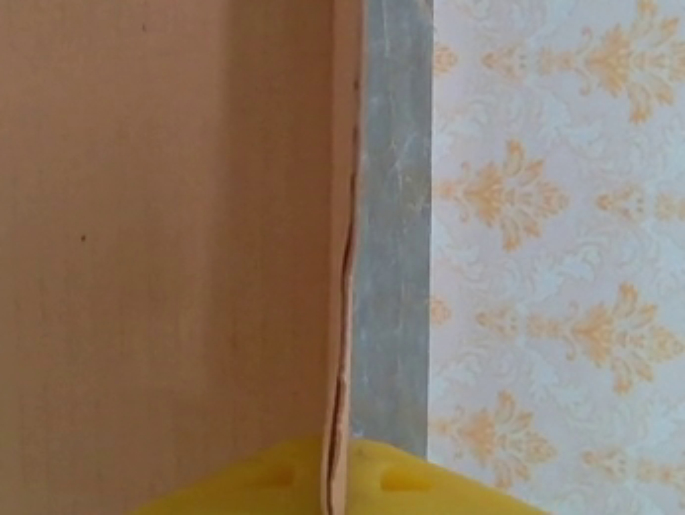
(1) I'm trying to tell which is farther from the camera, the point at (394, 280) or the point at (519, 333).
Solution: The point at (519, 333)
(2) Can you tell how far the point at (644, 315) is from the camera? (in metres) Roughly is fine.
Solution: 0.40 m
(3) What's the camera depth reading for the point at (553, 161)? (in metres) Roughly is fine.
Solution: 0.40 m
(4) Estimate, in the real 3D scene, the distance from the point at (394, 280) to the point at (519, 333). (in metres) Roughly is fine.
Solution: 0.10 m
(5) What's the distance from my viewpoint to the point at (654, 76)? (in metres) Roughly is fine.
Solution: 0.37 m
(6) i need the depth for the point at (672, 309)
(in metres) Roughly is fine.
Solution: 0.40 m
